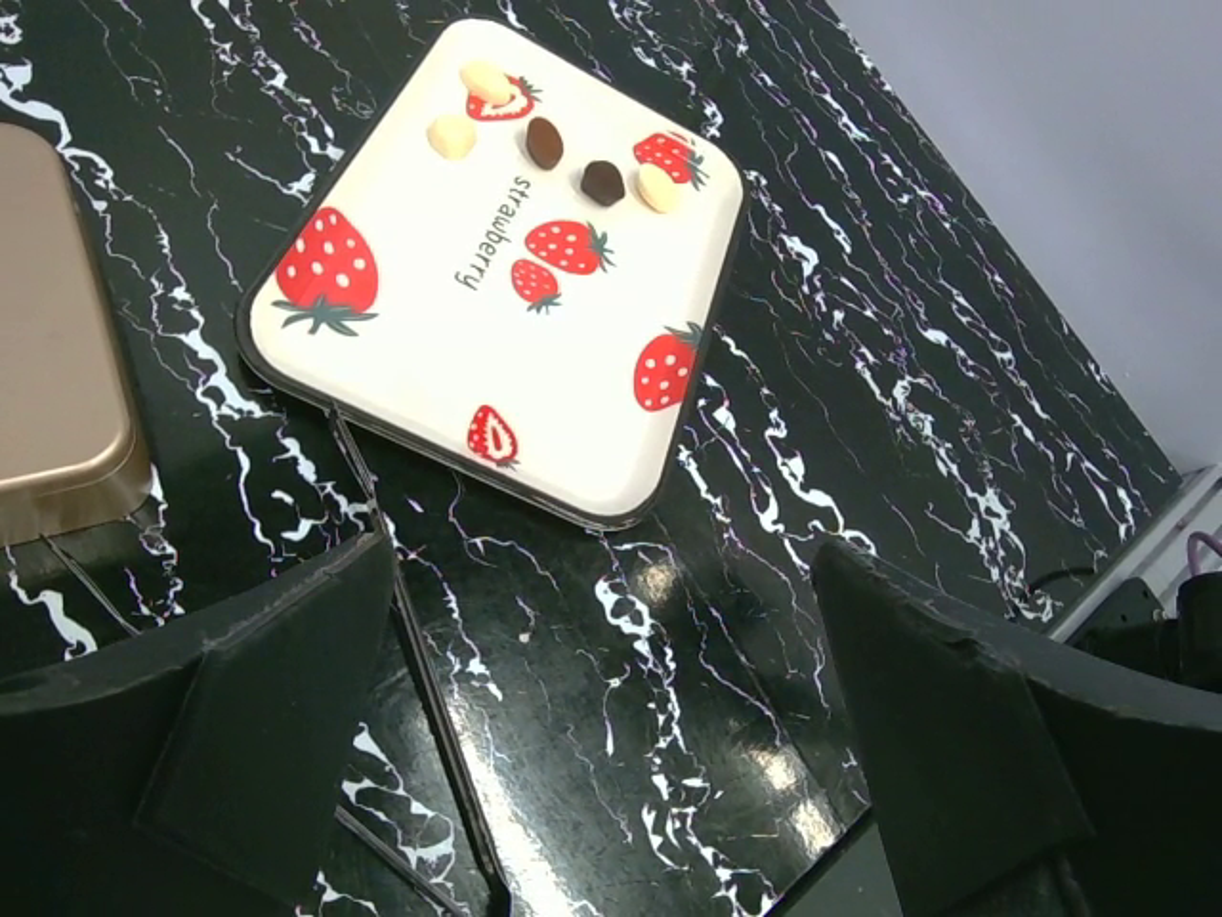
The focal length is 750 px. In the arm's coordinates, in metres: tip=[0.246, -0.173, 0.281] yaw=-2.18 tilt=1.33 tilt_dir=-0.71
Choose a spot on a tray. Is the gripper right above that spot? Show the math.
Tray: pixel (548, 392)
Going straight down, the gripper lands at: (418, 716)
Error right in the picture ~ 0.057 m
Error up in the picture ~ 0.198 m
Picture right, in the arm's axes = (cos(yaw), sin(yaw)) = (cos(-2.18), sin(-2.18)) = (-0.572, -0.820)
Picture up, in the arm's axes = (-sin(yaw), cos(yaw)) = (0.820, -0.572)
Move = error right * picture right + error up * picture up = 0.057 * (-0.572, -0.820) + 0.198 * (0.820, -0.572) = (0.130, -0.160) m
Target = tip + move = (0.246, -0.173) + (0.130, -0.160) = (0.376, -0.333) m
Distance to move = sqrt(0.130**2 + (-0.160)**2) = 0.206 m
Lined up (within 0.02 m)? 0.206 >= 0.02, so no
